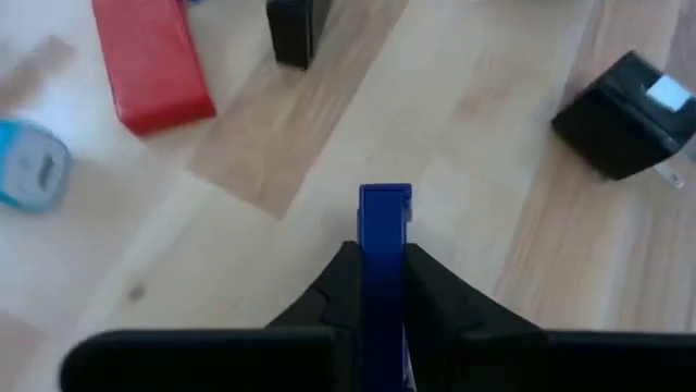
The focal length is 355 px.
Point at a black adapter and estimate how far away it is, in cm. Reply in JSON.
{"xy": [624, 108], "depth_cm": 13.2}
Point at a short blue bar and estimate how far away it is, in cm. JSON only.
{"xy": [383, 235], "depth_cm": 10.4}
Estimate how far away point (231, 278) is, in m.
0.133
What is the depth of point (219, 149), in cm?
14.9
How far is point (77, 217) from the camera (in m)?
0.136
